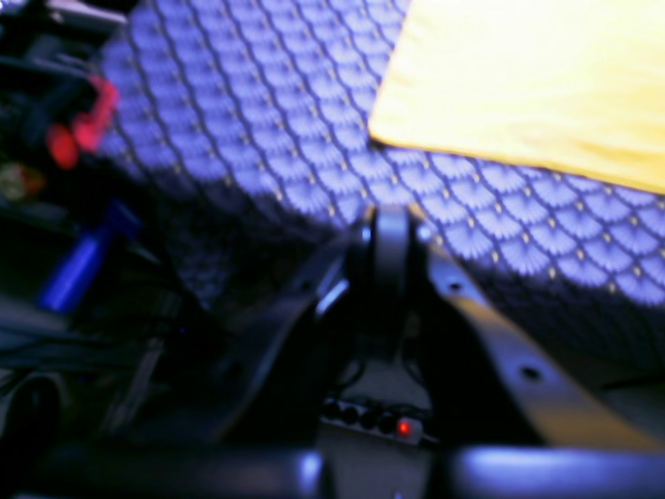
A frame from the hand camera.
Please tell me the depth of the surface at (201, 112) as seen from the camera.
30.8 cm.
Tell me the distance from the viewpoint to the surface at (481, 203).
26.0 cm.
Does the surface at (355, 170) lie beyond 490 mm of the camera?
no
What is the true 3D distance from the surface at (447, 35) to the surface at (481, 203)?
Looks like 17.2 cm.
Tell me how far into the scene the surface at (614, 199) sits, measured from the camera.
About 25.1 cm from the camera.
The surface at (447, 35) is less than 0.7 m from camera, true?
yes
